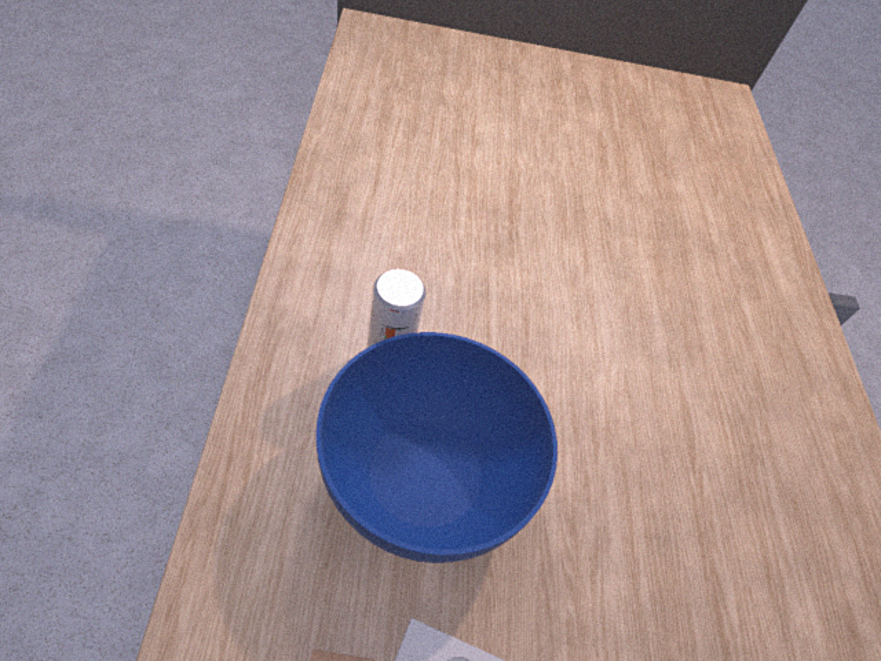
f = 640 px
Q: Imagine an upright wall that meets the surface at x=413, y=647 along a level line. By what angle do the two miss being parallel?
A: 90 degrees
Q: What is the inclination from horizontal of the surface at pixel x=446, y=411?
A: 36 degrees
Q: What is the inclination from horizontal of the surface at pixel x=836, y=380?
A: 0 degrees
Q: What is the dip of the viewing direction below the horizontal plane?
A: 53 degrees
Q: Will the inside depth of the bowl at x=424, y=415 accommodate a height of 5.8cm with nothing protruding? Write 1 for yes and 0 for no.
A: 1
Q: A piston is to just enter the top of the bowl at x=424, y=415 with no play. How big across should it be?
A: 21.6cm
